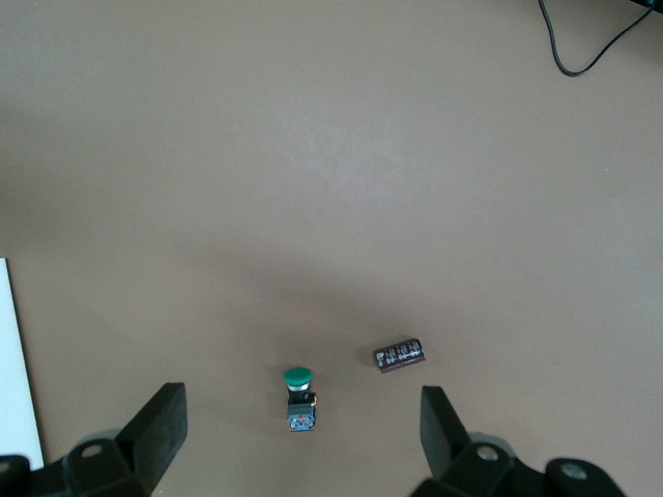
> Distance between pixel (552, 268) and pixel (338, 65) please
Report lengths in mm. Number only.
389
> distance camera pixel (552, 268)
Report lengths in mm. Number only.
534
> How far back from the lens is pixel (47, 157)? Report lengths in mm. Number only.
530
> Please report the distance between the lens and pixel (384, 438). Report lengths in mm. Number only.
563
